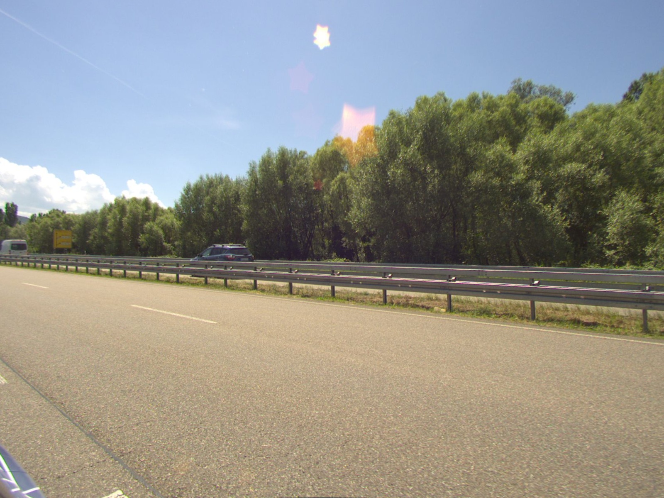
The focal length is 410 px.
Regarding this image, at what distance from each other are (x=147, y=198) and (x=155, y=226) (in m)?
6.64

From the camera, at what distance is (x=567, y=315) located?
9.24 metres

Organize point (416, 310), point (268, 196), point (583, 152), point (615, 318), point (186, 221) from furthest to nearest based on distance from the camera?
point (186, 221) → point (268, 196) → point (583, 152) → point (416, 310) → point (615, 318)

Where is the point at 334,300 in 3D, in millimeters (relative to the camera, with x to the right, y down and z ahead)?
(55, 1473, 12168)

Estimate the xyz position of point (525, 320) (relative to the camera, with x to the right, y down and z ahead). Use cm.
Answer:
(408, 146, 881)

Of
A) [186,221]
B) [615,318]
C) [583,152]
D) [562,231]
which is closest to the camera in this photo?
[615,318]

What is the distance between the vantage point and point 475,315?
380 inches

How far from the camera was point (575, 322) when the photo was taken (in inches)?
334

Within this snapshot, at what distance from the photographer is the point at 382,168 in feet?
98.5

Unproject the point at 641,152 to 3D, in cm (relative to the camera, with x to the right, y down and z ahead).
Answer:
(1840, -555, 2487)

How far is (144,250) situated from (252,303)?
54.6m

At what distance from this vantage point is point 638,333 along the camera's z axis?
7.57 m

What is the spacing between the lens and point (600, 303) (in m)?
8.12

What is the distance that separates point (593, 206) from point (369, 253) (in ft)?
63.4

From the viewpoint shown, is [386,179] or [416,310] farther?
[386,179]

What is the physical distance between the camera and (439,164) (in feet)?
94.4

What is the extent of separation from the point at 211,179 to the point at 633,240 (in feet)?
146

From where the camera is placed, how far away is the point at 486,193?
2750cm

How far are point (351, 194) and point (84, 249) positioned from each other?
62806 millimetres

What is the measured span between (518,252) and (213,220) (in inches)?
1333

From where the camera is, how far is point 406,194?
1124 inches

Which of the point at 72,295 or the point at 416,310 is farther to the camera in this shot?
the point at 72,295

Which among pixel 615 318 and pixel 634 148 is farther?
pixel 634 148
